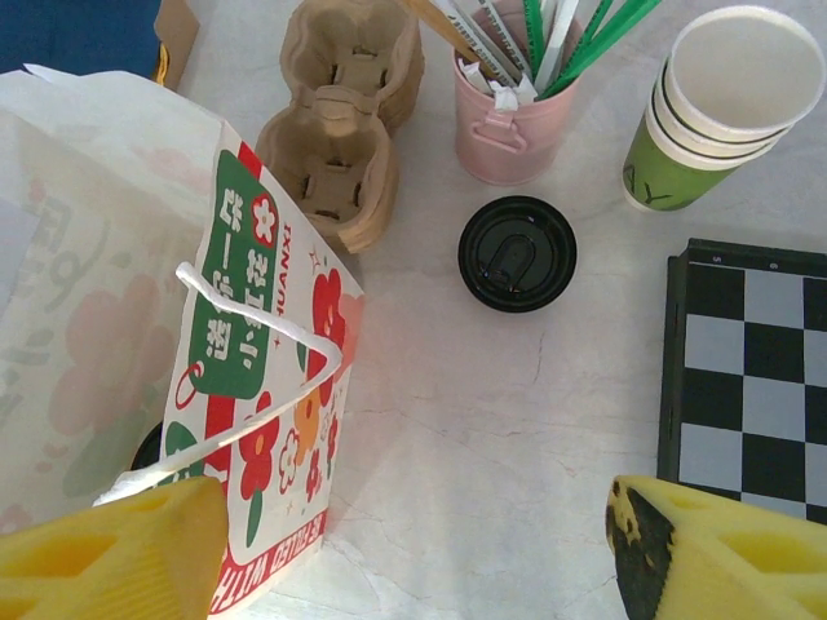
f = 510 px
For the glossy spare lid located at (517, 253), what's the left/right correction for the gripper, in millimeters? 85 millimeters right
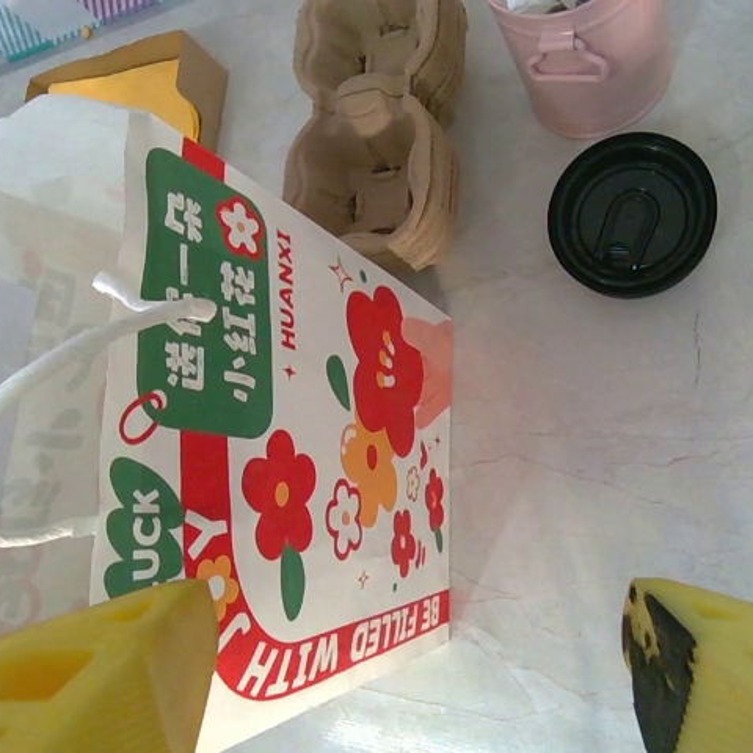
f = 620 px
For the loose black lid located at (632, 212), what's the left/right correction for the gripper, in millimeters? 128 millimeters right
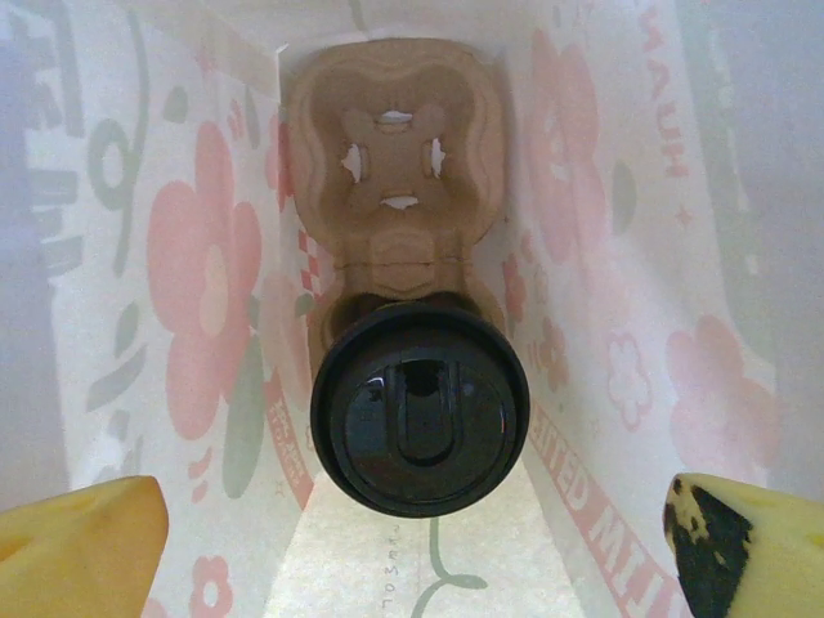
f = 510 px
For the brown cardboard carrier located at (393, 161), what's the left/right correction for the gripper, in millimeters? 10 millimeters left
